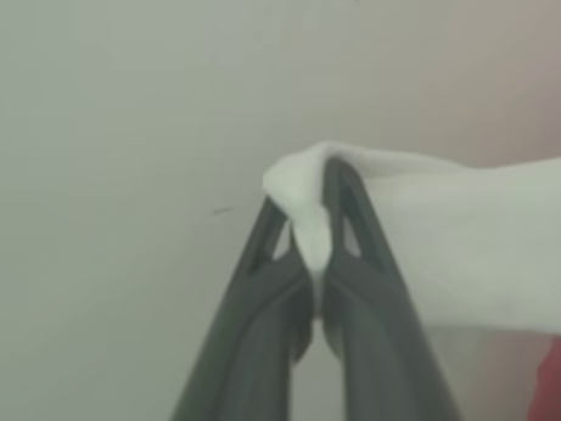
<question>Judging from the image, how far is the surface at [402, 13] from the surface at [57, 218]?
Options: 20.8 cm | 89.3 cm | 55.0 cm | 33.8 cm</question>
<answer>20.8 cm</answer>
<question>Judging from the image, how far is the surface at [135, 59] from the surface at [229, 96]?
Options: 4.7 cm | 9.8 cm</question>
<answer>4.7 cm</answer>
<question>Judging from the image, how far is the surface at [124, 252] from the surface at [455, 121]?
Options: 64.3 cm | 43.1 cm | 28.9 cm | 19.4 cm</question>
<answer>19.4 cm</answer>
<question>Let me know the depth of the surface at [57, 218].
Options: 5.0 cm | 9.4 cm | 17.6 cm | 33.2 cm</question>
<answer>33.2 cm</answer>
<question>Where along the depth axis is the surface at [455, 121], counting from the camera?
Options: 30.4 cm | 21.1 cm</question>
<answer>30.4 cm</answer>
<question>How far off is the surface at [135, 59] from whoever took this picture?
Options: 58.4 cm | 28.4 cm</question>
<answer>28.4 cm</answer>
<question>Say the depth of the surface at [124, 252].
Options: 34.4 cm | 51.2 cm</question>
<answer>34.4 cm</answer>
